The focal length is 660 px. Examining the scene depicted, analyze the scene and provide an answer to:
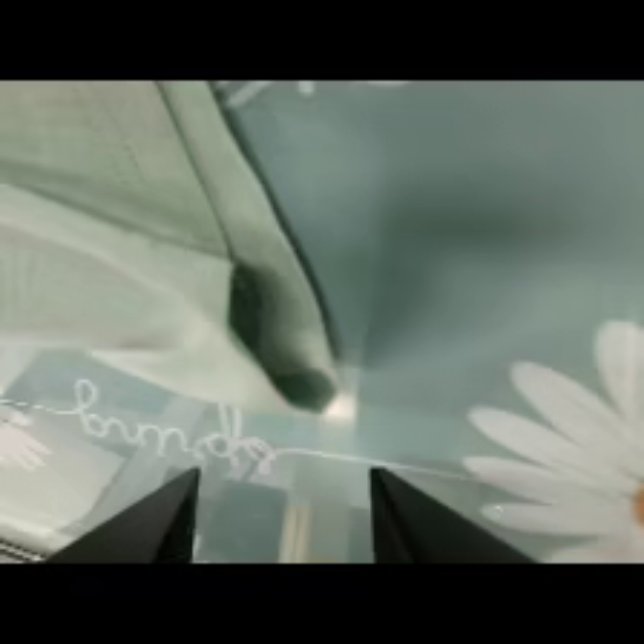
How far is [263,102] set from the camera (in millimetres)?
129

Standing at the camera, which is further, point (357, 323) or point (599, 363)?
point (357, 323)

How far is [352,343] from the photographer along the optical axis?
6.68 inches

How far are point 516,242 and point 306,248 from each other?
4.7 centimetres

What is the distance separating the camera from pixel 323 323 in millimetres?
169

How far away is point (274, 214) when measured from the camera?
149 millimetres

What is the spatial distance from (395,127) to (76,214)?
8.6cm

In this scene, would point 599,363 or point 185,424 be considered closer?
point 599,363

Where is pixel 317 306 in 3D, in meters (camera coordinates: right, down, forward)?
(0.010, -0.013, 0.165)

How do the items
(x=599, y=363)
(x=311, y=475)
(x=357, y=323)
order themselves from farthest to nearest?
(x=311, y=475) → (x=357, y=323) → (x=599, y=363)

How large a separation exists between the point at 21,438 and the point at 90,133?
21.4 centimetres

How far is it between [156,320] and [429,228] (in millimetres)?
85

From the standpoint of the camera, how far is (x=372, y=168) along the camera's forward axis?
0.426 ft

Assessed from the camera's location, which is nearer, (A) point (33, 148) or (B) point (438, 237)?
(B) point (438, 237)

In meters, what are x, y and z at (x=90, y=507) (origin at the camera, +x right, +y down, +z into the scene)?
(-0.104, 0.082, 0.364)

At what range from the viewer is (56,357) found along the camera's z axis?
0.24m

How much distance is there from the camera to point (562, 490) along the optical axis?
17.6cm

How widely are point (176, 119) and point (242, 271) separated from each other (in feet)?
0.14

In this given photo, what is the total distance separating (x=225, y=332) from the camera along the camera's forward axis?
179 millimetres

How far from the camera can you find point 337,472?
0.722 ft

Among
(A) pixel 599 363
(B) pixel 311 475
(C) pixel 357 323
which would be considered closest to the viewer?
(A) pixel 599 363

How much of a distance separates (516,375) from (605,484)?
41 mm

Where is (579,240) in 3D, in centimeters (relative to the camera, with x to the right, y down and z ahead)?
(5.6, -2.2, 12.2)
